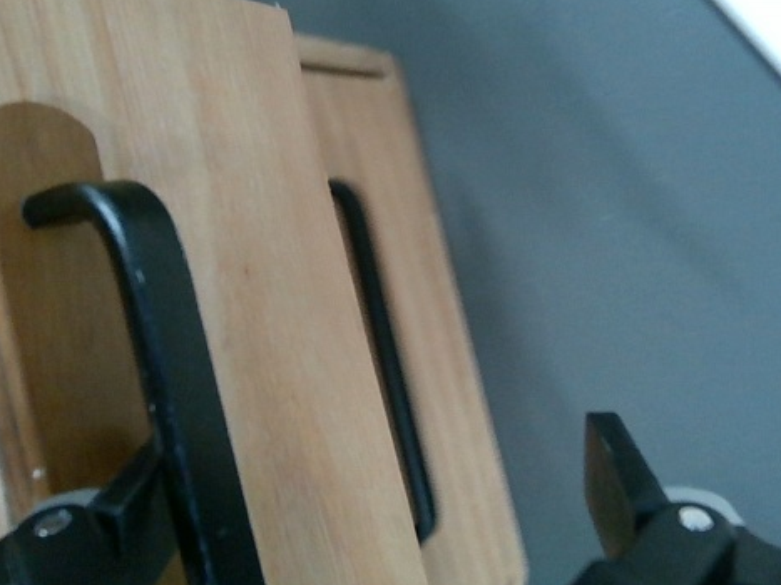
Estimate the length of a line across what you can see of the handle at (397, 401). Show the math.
True size ≈ 16.3 cm
Edge pixels: (342, 180), (430, 534)
Size in the image = √((430 − 342)² + (534 − 180)²) = 365 px
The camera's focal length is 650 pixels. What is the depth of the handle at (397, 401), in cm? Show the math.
Distance = focal length × true size / size in the image = 650 × 16.3 / 365 = 29.0 cm
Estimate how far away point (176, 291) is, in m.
0.12
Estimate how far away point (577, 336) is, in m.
0.37
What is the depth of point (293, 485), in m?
0.19
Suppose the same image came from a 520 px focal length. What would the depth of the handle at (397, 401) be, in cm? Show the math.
Distance = focal length × true size / size in the image = 520 × 16.3 / 365 = 23.2 cm
